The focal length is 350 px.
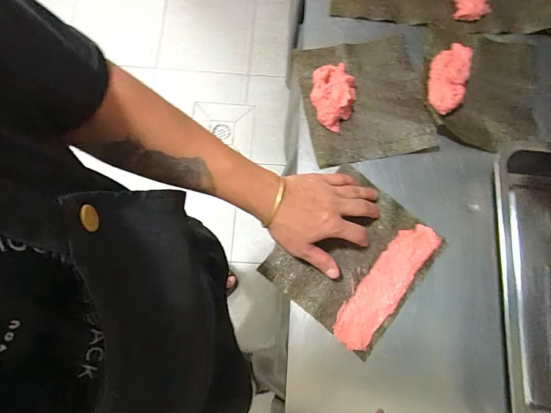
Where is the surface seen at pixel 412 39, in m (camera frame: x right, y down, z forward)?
(0.229, -0.278, 0.577)

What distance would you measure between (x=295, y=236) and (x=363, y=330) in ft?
0.524

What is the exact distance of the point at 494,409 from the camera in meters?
0.455

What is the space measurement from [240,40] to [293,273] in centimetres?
138.5

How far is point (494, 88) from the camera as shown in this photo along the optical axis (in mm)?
556

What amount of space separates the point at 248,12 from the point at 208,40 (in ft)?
0.727

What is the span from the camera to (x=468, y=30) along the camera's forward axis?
57.9 cm

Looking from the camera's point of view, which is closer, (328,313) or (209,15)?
(328,313)

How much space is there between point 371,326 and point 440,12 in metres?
0.526

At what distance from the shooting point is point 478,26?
580mm

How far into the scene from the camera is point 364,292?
1.543 feet

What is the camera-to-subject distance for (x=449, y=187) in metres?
0.520

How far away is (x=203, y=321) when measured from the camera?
0.275 metres

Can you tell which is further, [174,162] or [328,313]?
[328,313]

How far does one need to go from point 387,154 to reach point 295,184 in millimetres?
176

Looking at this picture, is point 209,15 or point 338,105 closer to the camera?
point 338,105

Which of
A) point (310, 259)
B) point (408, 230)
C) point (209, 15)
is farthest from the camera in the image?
point (209, 15)

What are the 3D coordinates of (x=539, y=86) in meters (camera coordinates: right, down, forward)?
(0.421, -0.192, 0.554)

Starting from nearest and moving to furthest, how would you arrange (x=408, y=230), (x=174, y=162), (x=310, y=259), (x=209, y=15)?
(x=174, y=162)
(x=310, y=259)
(x=408, y=230)
(x=209, y=15)

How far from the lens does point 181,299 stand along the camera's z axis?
0.264 m

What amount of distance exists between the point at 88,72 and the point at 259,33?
55.18 inches

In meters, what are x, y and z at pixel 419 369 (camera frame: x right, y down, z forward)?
(0.196, 0.223, 0.474)

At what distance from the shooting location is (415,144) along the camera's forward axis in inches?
20.57
